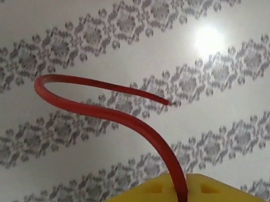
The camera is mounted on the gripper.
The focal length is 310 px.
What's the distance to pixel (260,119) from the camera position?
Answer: about 53.0 centimeters
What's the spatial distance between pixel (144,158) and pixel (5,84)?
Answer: about 27.3 centimeters
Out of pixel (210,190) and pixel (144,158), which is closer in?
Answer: pixel (210,190)
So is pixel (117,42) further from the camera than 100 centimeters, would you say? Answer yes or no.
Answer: no
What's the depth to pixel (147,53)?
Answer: about 51.0 centimeters
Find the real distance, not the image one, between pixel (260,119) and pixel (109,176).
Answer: about 29.9 centimeters
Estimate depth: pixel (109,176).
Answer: about 59.4 centimeters
